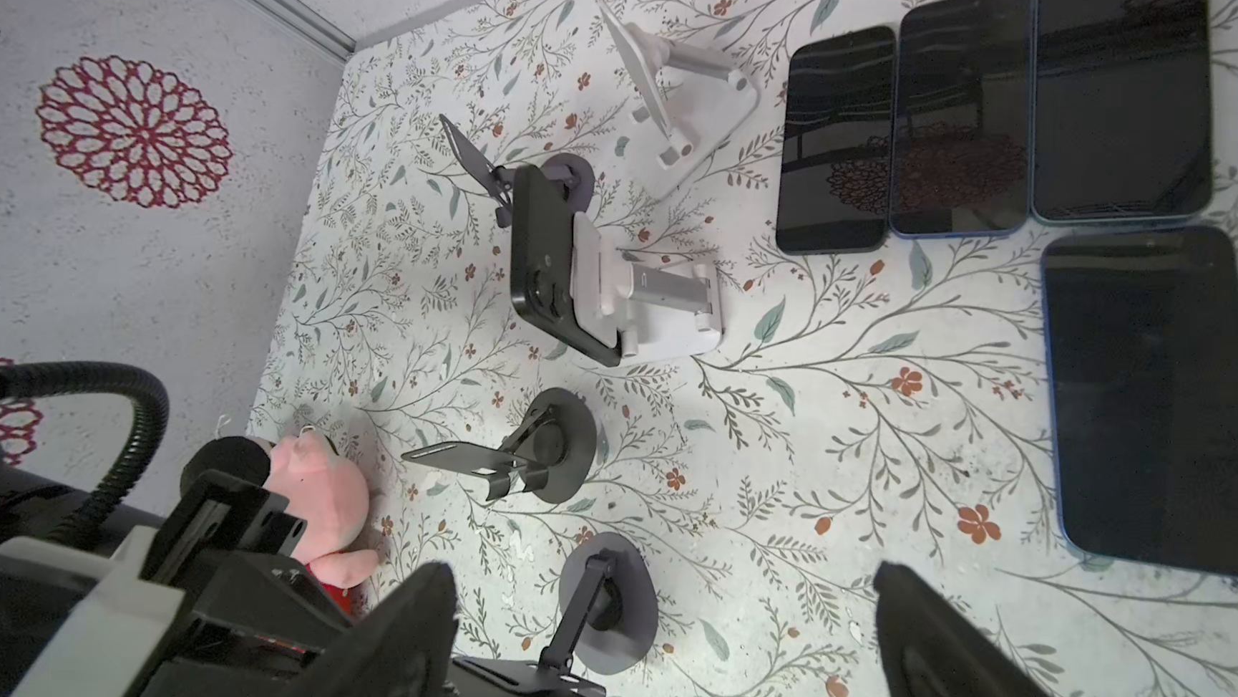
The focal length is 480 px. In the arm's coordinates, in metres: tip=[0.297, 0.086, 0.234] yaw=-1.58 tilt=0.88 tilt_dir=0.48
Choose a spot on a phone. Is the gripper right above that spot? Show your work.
Phone: pixel (1121, 45)
Spot straight below the gripper: (847, 505)
Offset right in the image ≈ 0.165 m
Offset up in the image ≈ 0.225 m
Image right, in the arm's axes = (cos(yaw), sin(yaw)) = (cos(-1.58), sin(-1.58)) = (-0.009, -1.000)
Image up, in the arm's axes = (-sin(yaw), cos(yaw)) = (1.000, -0.009)
Move = offset right × image right + offset up × image up = 0.165 × (-0.009, -1.000) + 0.225 × (1.000, -0.009) = (0.224, -0.167) m
Target = tip + move = (0.297, 0.086) + (0.224, -0.167) = (0.521, -0.081) m
Length of the move = √(0.224² + (-0.167)²) = 0.279 m
Lined up (within 0.02 m)? 0.279 ≥ 0.02, so no
